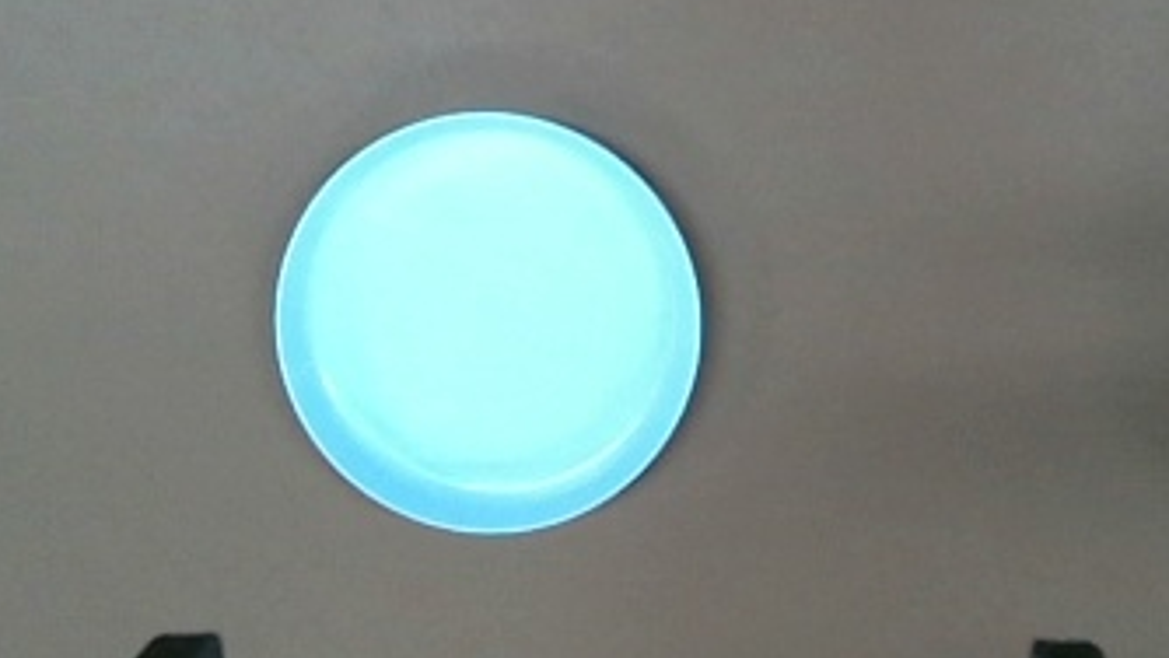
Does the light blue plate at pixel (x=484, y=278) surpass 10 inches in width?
No

